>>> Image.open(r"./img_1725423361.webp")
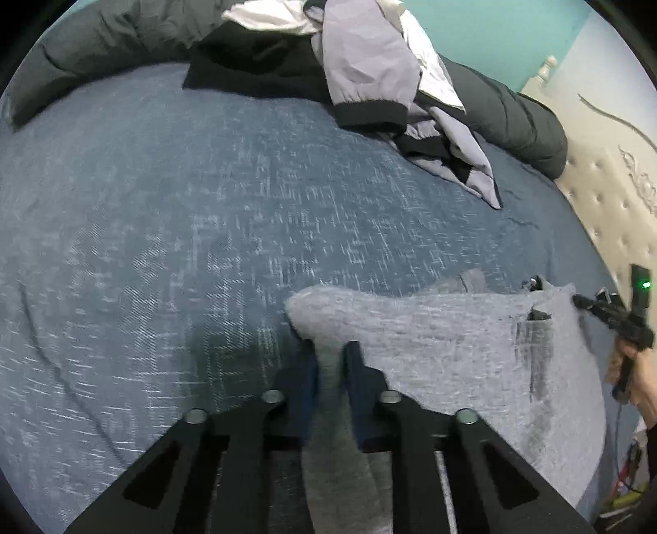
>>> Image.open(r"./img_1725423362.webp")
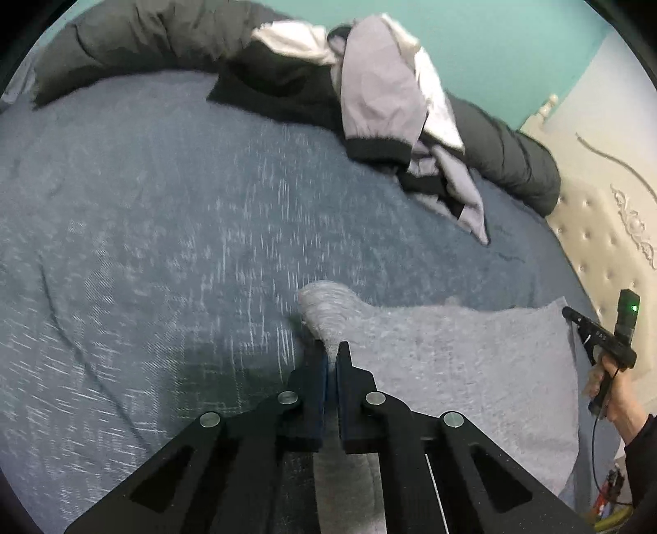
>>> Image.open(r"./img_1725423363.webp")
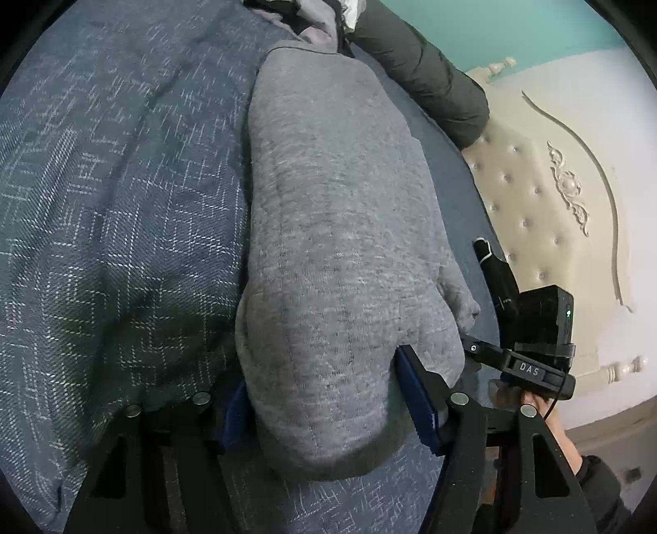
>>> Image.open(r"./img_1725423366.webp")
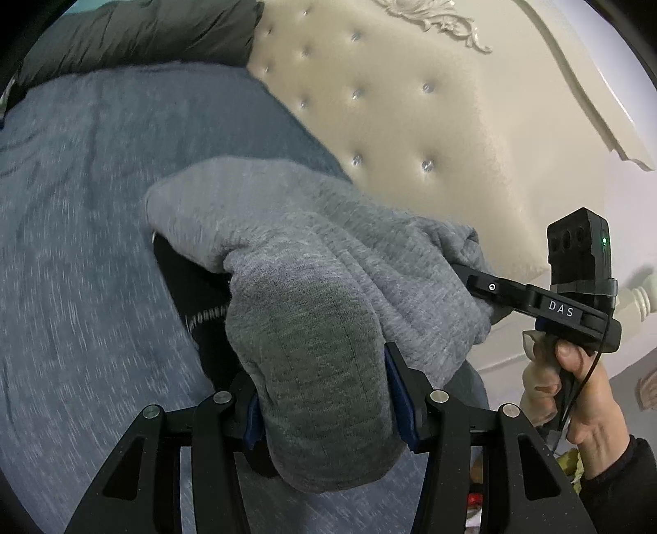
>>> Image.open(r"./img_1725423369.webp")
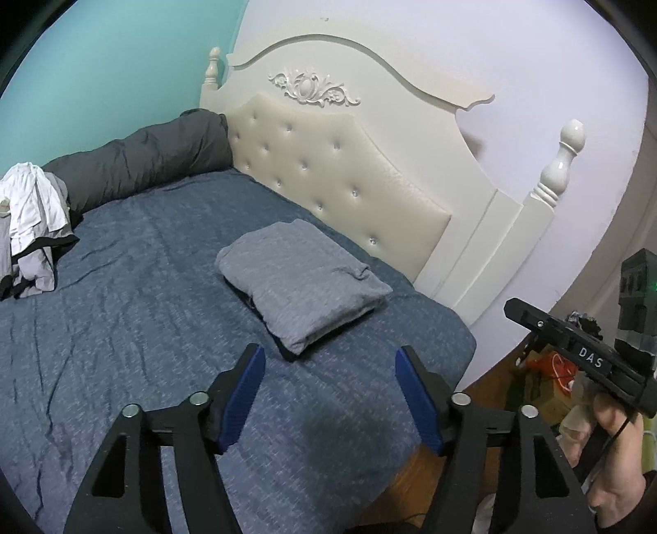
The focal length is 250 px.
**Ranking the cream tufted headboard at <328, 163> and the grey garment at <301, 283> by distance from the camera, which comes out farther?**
the cream tufted headboard

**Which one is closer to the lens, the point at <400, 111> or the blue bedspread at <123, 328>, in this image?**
the blue bedspread at <123, 328>

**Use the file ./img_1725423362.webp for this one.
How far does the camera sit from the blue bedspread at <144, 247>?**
0.142 m

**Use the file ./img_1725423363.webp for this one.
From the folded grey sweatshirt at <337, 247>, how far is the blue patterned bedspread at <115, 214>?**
0.097 m

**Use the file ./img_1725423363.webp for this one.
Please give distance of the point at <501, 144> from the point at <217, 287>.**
1.097 m

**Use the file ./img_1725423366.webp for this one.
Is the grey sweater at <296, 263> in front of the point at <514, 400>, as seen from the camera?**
yes

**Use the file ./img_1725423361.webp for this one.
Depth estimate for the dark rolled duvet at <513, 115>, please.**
0.503 m

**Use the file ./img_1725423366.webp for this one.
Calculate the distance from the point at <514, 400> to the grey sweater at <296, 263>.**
0.591 m

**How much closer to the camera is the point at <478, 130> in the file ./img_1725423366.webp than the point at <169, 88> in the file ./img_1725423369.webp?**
0.468 m

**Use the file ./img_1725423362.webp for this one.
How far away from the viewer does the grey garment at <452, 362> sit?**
0.165 m

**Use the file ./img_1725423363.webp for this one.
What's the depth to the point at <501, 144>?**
0.720 m

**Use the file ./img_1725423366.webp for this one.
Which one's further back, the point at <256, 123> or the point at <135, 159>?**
the point at <256, 123>

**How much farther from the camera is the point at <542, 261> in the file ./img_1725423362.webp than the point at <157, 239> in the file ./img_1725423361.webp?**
0.410 m

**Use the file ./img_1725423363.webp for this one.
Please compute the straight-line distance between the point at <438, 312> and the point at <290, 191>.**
0.104 m

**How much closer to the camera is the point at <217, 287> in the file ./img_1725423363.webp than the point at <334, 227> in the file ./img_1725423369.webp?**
0.668 m

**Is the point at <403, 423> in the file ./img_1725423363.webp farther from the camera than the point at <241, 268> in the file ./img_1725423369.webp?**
no

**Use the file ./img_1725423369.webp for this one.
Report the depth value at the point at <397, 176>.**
0.578 m

